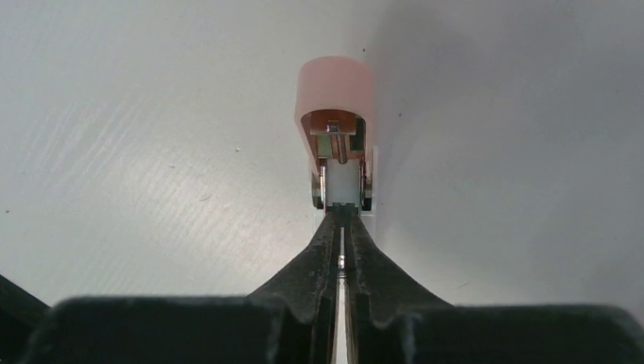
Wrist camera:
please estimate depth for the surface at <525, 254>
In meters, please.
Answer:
0.18 meters or so.
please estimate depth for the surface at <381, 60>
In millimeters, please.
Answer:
It's 169 millimeters away.
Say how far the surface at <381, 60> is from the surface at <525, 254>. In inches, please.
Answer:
4 inches
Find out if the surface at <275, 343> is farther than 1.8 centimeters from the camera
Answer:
yep
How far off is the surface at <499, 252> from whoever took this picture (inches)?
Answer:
Around 7 inches.
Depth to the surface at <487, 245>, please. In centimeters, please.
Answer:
It's about 18 centimeters away.
